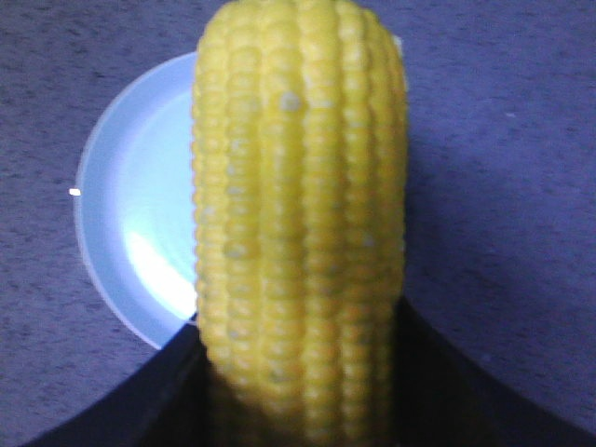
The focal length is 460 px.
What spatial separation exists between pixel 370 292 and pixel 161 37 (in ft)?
0.88

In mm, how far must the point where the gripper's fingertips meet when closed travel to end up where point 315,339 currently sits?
37

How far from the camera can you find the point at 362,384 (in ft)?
0.28

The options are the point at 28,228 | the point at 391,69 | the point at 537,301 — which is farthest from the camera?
the point at 28,228

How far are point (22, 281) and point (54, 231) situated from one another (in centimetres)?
3.5

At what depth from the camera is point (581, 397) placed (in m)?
0.26

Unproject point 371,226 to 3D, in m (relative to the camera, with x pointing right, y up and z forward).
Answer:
(0.014, -0.003, 0.086)

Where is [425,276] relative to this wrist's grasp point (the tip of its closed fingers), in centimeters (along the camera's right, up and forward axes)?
(7.4, -0.5, 15.4)

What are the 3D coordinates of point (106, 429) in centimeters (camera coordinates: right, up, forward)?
(-2.6, -3.0, 6.3)

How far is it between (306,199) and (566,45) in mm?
282

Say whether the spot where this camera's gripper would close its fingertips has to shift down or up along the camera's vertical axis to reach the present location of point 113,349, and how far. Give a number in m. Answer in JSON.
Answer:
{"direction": "down", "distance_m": 0.049}

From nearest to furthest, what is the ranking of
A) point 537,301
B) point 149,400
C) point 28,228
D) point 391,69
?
point 149,400 < point 391,69 < point 537,301 < point 28,228

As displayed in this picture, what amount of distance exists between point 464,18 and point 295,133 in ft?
0.85

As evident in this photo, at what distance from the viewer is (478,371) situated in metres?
0.08

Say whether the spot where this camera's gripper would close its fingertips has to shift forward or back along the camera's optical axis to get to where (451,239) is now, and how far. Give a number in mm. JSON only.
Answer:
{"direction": "forward", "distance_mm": 157}

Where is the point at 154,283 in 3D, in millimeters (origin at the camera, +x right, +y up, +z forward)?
(-84, -42, 274)

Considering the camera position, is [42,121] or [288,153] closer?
[288,153]

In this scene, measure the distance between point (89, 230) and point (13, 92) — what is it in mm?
112

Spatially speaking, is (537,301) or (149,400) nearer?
(149,400)

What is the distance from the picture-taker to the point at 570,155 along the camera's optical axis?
276mm

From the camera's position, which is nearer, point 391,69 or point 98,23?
point 391,69

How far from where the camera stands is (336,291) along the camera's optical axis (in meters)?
0.08

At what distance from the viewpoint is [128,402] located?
0.227 ft

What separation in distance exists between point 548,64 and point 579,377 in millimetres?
185

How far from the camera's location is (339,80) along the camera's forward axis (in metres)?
0.09

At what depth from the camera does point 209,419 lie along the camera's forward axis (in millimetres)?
68

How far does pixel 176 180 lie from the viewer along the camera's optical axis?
11.13 inches
